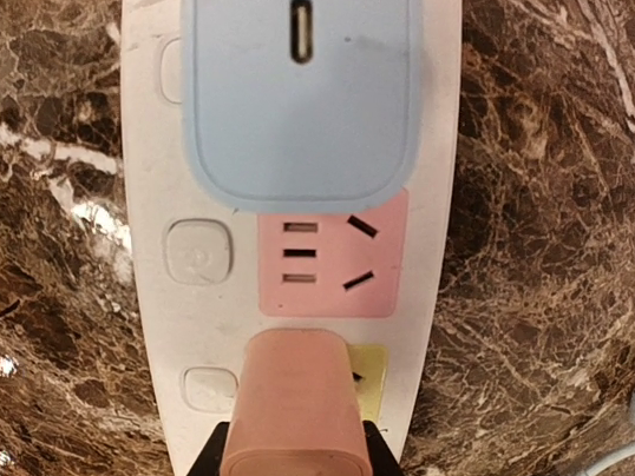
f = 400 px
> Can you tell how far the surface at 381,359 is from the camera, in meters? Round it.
0.10 meters
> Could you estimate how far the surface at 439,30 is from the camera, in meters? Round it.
0.08 meters
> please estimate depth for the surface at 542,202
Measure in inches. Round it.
5 inches
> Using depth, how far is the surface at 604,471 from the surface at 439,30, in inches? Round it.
11 inches
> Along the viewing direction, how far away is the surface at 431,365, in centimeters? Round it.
14 centimeters
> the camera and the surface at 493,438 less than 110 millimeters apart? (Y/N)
N
